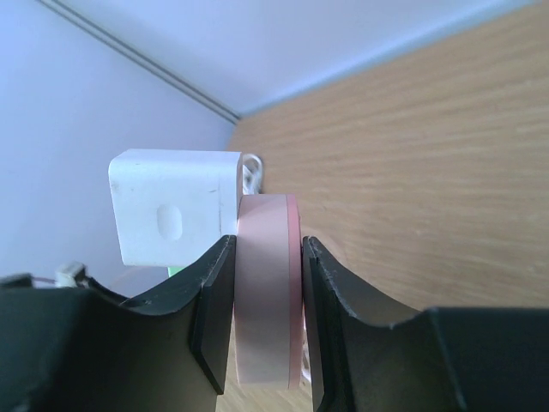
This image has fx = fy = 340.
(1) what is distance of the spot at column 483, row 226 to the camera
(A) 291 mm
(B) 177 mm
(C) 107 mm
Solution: A
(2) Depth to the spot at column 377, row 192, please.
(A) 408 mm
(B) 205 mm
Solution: A
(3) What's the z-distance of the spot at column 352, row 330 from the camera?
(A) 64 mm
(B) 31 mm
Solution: A
